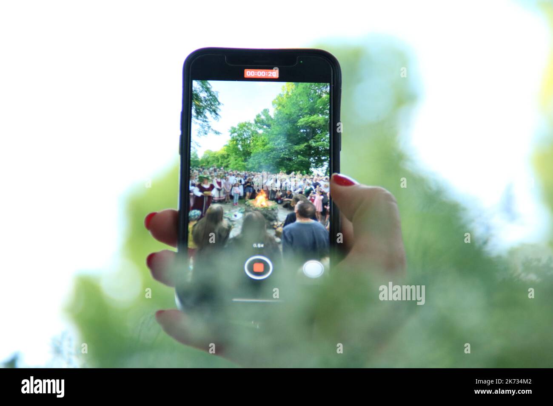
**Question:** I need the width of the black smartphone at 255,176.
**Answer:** 0.070 m

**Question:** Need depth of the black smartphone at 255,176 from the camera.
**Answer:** 0.222 m

